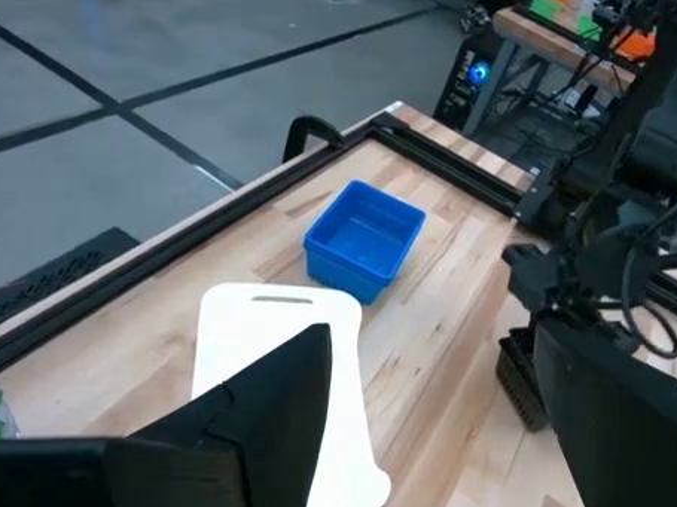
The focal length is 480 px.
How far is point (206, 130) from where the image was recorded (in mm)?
2207

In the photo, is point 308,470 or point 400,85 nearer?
point 308,470

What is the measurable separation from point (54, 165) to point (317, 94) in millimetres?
1391

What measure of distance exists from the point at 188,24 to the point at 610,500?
329.5 centimetres

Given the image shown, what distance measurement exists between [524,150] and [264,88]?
1.477 m

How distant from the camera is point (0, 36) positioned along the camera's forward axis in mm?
2345

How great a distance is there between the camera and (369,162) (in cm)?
85.3

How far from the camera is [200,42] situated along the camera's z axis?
280.8 cm

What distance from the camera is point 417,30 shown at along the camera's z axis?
395.6cm

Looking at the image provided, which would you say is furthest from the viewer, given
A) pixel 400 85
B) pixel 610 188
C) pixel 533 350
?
pixel 400 85

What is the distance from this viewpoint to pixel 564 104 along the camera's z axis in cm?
296.6

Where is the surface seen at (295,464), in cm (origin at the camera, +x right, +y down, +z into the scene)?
(-0.7, 3.5, 7.9)

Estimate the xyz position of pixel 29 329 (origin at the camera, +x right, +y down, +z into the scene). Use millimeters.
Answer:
(-291, 72, 483)

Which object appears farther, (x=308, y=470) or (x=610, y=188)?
(x=610, y=188)

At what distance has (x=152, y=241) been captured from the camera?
597 millimetres

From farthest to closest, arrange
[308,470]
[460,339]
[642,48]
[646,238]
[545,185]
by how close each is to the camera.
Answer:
[642,48]
[545,185]
[460,339]
[646,238]
[308,470]

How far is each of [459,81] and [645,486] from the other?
288.1cm

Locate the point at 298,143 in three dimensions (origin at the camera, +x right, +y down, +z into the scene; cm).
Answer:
(-6.7, -19.0, 84.6)

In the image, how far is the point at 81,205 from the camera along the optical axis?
1715 millimetres

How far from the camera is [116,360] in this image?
0.490 m

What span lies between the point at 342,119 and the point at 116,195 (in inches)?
49.03

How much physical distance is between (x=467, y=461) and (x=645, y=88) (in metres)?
0.489

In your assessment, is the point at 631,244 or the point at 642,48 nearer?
the point at 631,244
